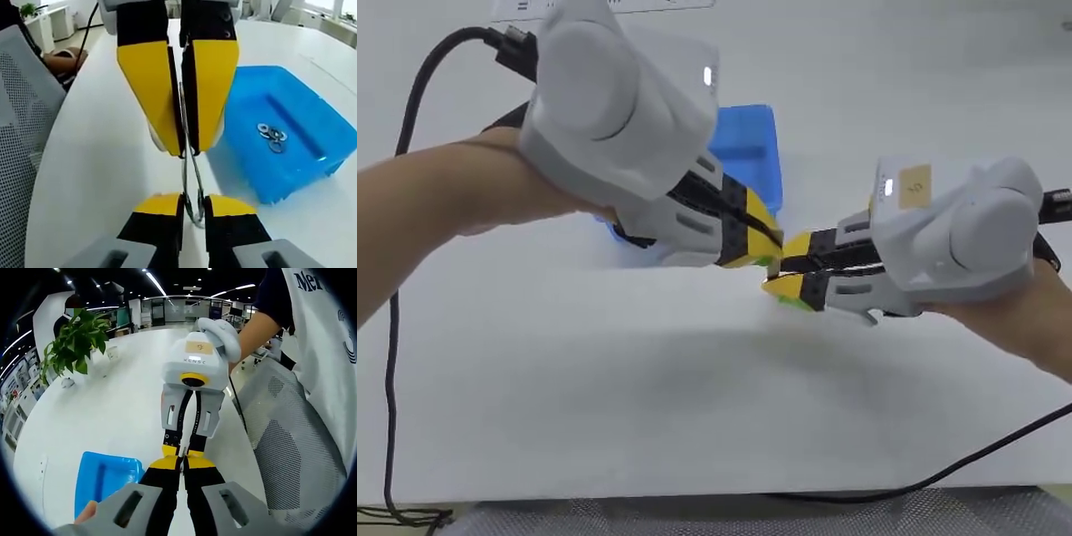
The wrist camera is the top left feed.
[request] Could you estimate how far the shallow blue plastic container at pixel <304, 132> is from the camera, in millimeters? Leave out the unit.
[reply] 208
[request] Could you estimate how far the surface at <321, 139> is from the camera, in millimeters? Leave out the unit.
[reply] 184
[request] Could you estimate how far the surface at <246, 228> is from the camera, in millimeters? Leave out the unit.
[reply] 71
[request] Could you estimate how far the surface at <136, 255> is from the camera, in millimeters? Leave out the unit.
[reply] 55
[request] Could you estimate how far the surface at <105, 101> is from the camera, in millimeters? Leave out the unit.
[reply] 272
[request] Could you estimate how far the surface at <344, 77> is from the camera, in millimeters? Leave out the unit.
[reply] 345
